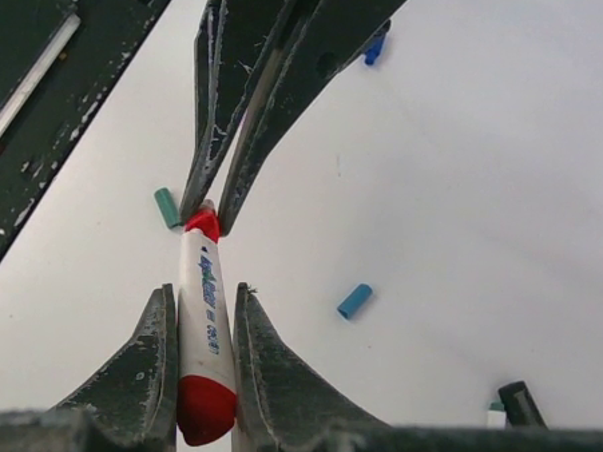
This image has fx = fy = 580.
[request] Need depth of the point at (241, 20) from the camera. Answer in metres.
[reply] 0.171m
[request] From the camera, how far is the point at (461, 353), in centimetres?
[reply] 48.8cm
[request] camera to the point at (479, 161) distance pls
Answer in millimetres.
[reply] 546mm
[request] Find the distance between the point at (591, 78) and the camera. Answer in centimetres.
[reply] 61.6cm
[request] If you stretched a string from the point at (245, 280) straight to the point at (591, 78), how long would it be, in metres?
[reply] 0.413m
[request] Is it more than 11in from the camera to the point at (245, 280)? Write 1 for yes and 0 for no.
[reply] 1
